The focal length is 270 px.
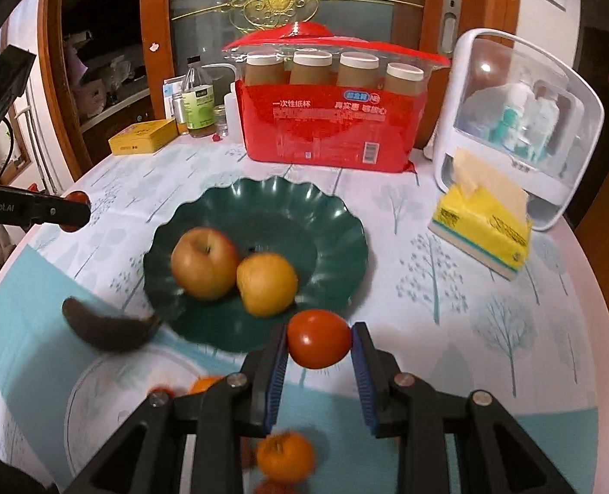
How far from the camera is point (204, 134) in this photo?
0.54 m

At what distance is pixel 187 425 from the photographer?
59 mm

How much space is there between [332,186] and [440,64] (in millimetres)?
257

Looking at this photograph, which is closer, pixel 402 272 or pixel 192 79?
pixel 402 272

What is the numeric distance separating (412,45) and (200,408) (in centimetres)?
61.2

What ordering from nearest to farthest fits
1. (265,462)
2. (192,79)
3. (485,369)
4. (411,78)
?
(265,462) < (485,369) < (411,78) < (192,79)

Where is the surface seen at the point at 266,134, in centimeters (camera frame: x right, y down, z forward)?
(-6.2, -17.9, 39.0)

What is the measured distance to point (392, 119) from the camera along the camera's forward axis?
33.8cm

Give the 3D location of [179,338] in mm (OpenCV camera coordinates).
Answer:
(-119, 84, 217)

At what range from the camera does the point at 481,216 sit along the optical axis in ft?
0.85

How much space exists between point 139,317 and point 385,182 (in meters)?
0.39

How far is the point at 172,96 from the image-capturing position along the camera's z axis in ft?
1.66

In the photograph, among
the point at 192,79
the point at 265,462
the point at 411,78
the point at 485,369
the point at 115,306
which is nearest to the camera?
the point at 265,462

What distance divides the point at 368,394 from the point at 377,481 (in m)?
0.14

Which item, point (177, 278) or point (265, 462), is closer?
point (265, 462)

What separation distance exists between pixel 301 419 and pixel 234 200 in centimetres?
27.1

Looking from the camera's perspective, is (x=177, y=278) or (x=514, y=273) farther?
(x=514, y=273)

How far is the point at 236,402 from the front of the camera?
65 millimetres

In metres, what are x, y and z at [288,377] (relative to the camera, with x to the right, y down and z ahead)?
(-0.014, 0.106, 0.196)

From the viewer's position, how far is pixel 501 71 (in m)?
0.26

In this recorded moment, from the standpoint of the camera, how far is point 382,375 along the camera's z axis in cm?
7.3

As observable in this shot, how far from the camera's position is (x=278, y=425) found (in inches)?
6.58

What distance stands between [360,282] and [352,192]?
0.600 ft
